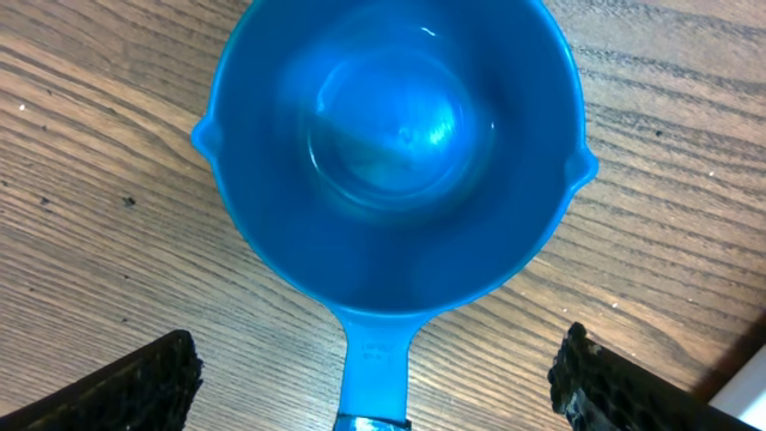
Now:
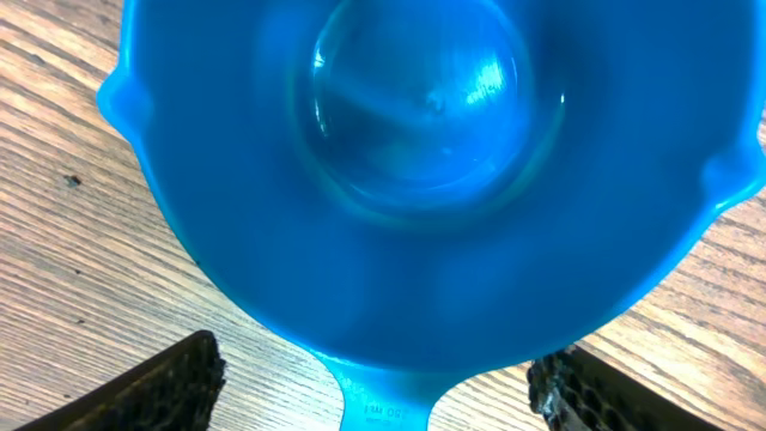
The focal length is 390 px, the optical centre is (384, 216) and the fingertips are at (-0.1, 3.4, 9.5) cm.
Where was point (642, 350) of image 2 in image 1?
[581, 320]
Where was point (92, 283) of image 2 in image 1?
[137, 286]
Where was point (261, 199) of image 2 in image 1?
[284, 203]
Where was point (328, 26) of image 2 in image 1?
[328, 82]
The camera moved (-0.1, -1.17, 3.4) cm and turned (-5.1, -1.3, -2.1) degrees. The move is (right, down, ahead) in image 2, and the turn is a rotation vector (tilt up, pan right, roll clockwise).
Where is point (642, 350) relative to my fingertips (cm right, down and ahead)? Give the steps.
In image 1: (581, 320)
Lens distortion: small
Without the rotation = (581, 320) rotated by (5.1, 1.3, 2.1) degrees = (585, 292)
Parallax in y = 292 - 350 = -58 px
Pixels from centre = 292 - 216 = 76 px
Depth = (focal length * move down - pixels from centre * move ahead) / parallax = (390 * (-1.17) - 76 * 3.4) / (-58) = (-456.3 - 258.4) / (-58) = -714.7 / (-58) = 12.3 cm
Right of the camera = (x - centre x) * depth / focal length = (642 - 384) * 12.3 / 390 = 8.1 cm
Down from the camera = (y - centre y) * depth / focal length = (350 - 216) * 12.3 / 390 = 4.2 cm
From the fingertips = (right, down, depth) - fingertips = (8.1, 4.2, 12.3) - (-0.1, 3.4, 9.5) = (8.2, 0.8, 2.8) cm
Between the fingers? no
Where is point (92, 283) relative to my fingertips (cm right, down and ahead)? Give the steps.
In image 1: (137, 286)
Lens distortion: small
Without the rotation = (137, 286) rotated by (5.1, 1.3, 2.1) degrees = (150, 241)
Parallax in x = 150 - 92 = 58 px
Pixels from centre = 150 - 384 = -234 px
Depth = (focal length * move right - pixels from centre * move ahead) / parallax = (390 * (-0.1) - (-234) * 3.4) / 58 = (-39 - (-795.6)) / 58 = 756.6 / 58 = 13.0 cm
Right of the camera = (x - centre x) * depth / focal length = (92 - 384) * 13.0 / 390 = -9.7 cm
Down from the camera = (y - centre y) * depth / focal length = (283 - 216) * 13.0 / 390 = 2.2 cm
From the fingertips = (right, down, depth) - fingertips = (-9.7, 2.2, 13.0) - (-0.1, 3.4, 9.5) = (-9.6, -1.2, 3.5) cm
Between the fingers? no
